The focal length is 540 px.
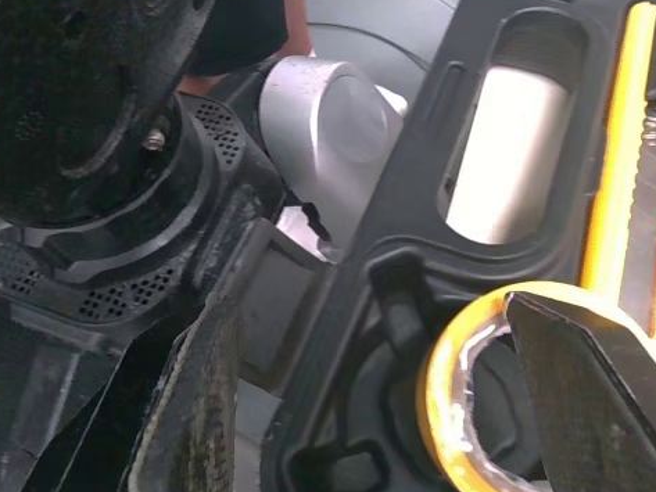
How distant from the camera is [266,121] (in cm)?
32.4

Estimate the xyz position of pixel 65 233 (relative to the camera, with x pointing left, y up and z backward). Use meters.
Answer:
(0.097, 0.005, -0.203)

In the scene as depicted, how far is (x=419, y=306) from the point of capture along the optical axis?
0.431 feet

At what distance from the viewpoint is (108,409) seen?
6.5 centimetres

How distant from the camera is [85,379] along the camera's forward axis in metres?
0.247

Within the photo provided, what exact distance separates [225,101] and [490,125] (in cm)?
19.3

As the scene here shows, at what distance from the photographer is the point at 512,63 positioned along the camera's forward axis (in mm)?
168

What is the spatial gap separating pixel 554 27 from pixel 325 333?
0.116m

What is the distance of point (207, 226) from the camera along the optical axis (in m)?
0.241

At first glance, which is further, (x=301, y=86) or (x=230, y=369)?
(x=301, y=86)

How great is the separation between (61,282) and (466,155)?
6.83 inches

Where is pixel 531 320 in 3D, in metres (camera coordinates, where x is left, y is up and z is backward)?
(-0.035, -0.013, -0.094)

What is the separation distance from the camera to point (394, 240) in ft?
0.440

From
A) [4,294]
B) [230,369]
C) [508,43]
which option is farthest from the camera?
[4,294]

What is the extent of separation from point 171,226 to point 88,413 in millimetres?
165

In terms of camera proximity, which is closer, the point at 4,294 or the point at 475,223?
the point at 475,223

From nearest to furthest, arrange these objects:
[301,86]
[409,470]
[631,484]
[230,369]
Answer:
1. [631,484]
2. [230,369]
3. [409,470]
4. [301,86]

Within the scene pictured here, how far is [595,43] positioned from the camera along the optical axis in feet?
0.529

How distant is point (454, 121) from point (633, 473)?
108 mm

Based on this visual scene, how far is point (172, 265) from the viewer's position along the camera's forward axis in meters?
0.232

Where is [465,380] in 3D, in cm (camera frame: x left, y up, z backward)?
(-2.7, -2.7, -10.7)

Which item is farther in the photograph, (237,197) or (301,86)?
(301,86)

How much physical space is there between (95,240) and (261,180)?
94 millimetres
